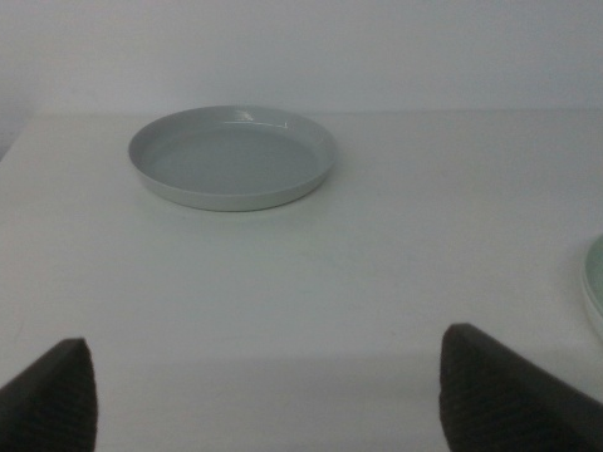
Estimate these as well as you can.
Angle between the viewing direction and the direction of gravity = 58 degrees
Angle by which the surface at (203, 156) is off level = 0 degrees
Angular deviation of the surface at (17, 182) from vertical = 90 degrees
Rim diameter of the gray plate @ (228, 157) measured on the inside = 177 mm
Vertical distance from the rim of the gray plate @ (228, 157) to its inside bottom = 17 mm
